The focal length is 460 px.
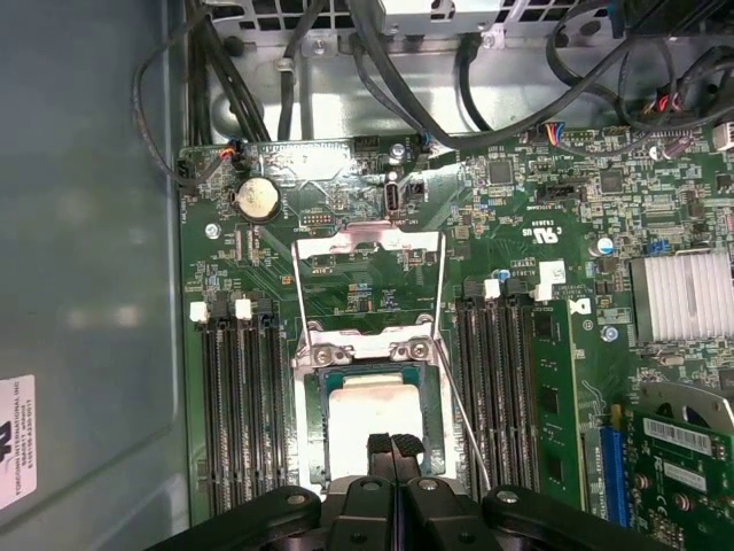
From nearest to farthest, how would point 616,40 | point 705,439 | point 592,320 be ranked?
point 705,439 → point 592,320 → point 616,40

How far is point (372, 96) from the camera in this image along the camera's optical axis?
9.76 inches

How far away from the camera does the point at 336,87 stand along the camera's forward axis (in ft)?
0.812

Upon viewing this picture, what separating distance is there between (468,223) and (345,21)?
124mm

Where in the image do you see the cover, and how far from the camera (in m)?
[369,343], 0.218 m

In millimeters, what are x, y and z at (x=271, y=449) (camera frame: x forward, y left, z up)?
(217, 44, -81)

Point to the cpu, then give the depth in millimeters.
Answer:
(369,419), 213 millimeters

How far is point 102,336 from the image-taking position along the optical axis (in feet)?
0.504

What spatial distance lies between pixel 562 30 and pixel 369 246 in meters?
0.167

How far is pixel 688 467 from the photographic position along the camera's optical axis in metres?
0.174

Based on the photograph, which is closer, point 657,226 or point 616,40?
point 657,226

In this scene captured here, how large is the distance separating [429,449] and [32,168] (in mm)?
190

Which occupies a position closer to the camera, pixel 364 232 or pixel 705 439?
pixel 705 439

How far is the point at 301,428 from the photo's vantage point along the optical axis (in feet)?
0.714

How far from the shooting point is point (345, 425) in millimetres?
213

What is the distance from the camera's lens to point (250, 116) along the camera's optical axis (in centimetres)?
24.1

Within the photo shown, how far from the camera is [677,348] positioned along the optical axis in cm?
22.8

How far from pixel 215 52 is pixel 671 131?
240mm

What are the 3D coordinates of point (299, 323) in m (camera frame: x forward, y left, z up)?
(0.223, 0.031, -0.021)
